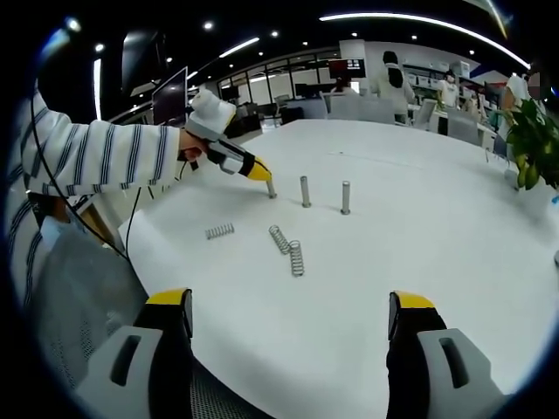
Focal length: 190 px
Distance (point 265,349, point 376,128) (inches) = 38
point 191,137 distance from point 276,208 (inches) = 8
camera depth of point 334,128 (inches) = 32
camera distance point 221,178 minus point 265,349 (inches) = 14
point 191,137 depth value (inches) = 10
depth reading for point 376,128 (inches) = 31
point 326,78 camera range (inches) = 168
